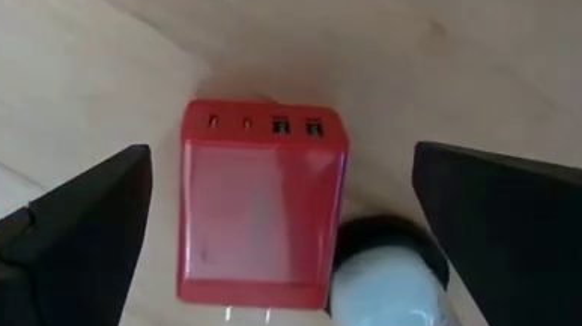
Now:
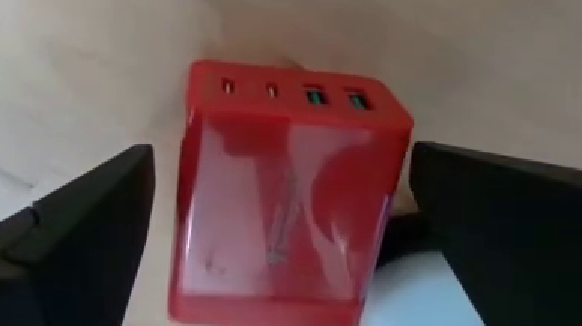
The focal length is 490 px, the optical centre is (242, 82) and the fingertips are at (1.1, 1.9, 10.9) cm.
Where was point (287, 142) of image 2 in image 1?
[257, 163]
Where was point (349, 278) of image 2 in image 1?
[315, 266]
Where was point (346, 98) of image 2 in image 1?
[305, 126]
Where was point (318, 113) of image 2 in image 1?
[281, 139]
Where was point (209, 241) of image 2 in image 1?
[203, 237]
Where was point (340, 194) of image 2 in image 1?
[301, 202]
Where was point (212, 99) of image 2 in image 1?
[201, 132]
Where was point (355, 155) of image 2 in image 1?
[310, 171]
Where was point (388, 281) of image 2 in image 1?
[349, 271]
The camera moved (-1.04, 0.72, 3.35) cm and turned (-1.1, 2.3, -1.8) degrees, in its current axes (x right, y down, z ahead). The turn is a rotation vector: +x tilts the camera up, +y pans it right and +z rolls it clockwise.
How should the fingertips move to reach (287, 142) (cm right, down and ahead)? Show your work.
Same point in image 1: (257, 163)
Lens distortion: small
Corrected for the turn = (257, 163) rotated by (1.1, -2.3, 1.8) degrees = (235, 153)
Shift in x = 235 - 287 = -52 px
Pixels from centre = 235 - 242 = -7 px
Depth = (focal length × move right - pixels from centre × move ahead) / shift = (490 × (-1.04) - (-7) × 3.35) / (-52) = (-509.6 - (-23.45)) / (-52) = -486.15 / (-52) = 9.3 cm
Right of the camera = (x - centre x) × depth / focal length = (287 - 242) × 9.3 / 490 = 0.9 cm
Down from the camera = (y - centre y) × depth / focal length = (142 - 82) × 9.3 / 490 = 1.1 cm
From the fingertips = (right, down, depth) - fingertips = (0.9, 1.1, 9.3) - (1.1, 1.9, 10.9) = (-0.2, -0.8, -1.6) cm
Is that point where the fingertips would close? maybe
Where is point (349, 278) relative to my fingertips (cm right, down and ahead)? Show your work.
Same point in image 1: (315, 266)
Lens distortion: small
Corrected for the turn = (315, 266) rotated by (1.1, -2.3, 1.8) degrees = (289, 256)
Shift in x = 289 - 349 = -60 px
Pixels from centre = 289 - 242 = 47 px
Depth = (focal length × move right - pixels from centre × move ahead) / shift = (490 × (-1.04) - 47 × 3.35) / (-60) = (-509.6 - 157.45) / (-60) = -667.05 / (-60) = 11.1 cm
Right of the camera = (x - centre x) × depth / focal length = (349 - 242) × 11.1 / 490 = 2.4 cm
Down from the camera = (y - centre y) × depth / focal length = (278 - 82) × 11.1 / 490 = 4.4 cm
From the fingertips = (right, down, depth) - fingertips = (2.4, 4.4, 11.1) - (1.1, 1.9, 10.9) = (1.3, 2.5, 0.2) cm
Is that point where the fingertips would close? no
